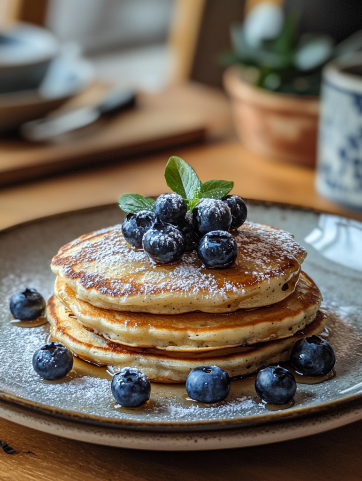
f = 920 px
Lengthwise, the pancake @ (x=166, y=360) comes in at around 0.103 m.
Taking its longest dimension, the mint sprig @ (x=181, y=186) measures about 0.048 m.
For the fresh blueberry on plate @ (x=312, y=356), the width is 0.017 m.
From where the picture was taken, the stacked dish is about 0.349 m away.
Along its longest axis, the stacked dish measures 0.105 m.
